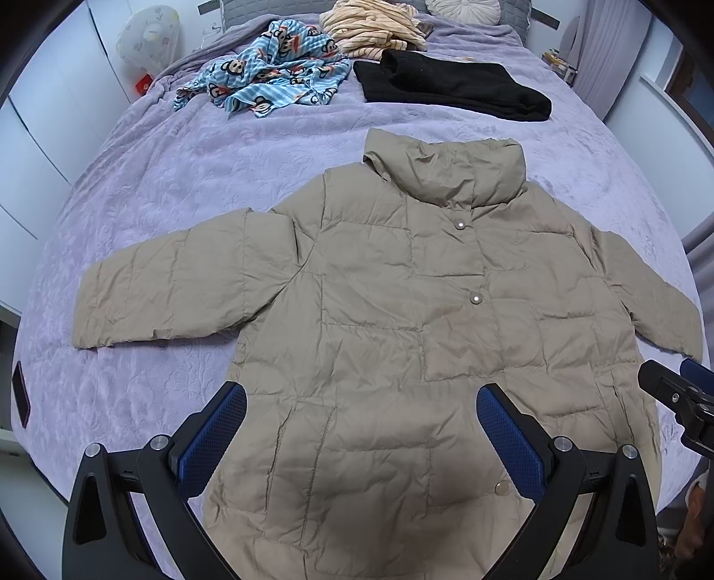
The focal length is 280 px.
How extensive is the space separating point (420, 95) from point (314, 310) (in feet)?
1.657

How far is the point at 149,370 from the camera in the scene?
0.859 feet

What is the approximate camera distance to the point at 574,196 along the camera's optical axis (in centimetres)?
35.9

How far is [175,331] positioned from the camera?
0.258 m

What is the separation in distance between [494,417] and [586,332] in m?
0.272

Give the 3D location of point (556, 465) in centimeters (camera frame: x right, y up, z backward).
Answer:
(5.7, -4.7, -5.4)

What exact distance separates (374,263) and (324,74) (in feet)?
1.705

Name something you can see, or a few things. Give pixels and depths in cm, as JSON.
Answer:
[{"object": "lilac bedspread", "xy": [178, 188], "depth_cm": 38.0}, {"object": "beige jacket", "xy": [401, 312], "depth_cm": 28.2}]

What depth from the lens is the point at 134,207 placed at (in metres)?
0.369

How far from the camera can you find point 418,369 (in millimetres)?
253

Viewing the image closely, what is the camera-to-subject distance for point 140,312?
267 mm

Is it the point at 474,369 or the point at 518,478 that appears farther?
the point at 474,369

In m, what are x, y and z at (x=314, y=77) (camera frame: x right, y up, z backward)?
(-0.099, 0.499, -0.452)

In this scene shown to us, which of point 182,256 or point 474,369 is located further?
point 182,256

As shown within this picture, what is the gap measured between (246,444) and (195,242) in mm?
254

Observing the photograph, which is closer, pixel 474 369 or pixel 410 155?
pixel 474 369

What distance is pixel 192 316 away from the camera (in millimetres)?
264

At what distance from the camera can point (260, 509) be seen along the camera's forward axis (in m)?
0.187
